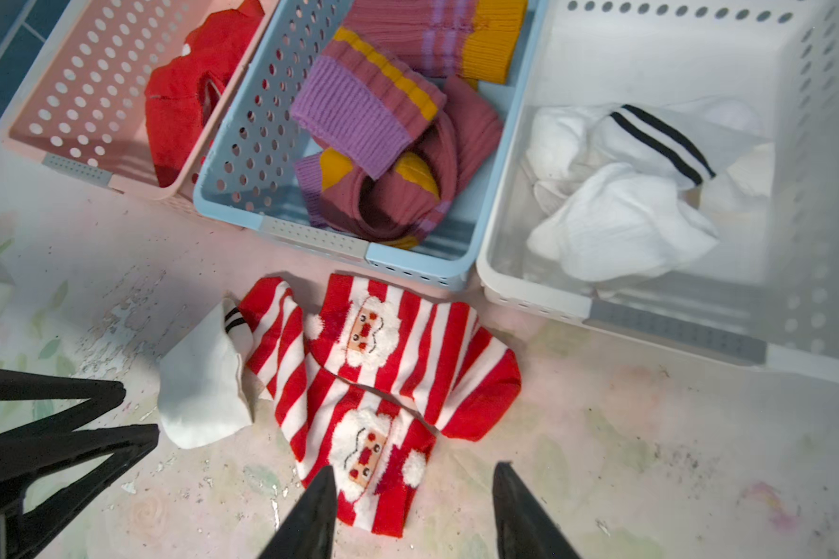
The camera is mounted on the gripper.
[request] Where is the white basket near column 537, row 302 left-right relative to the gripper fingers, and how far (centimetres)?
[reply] 7.2 cm to the right
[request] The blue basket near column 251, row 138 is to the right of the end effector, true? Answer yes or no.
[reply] No
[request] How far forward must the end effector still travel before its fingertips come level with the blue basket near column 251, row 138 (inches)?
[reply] Approximately 9.0 in
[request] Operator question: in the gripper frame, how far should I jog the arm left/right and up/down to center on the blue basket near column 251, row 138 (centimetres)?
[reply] 13.1 cm to the left and 7.8 cm up
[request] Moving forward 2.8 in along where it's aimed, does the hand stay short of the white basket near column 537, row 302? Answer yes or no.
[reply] Yes
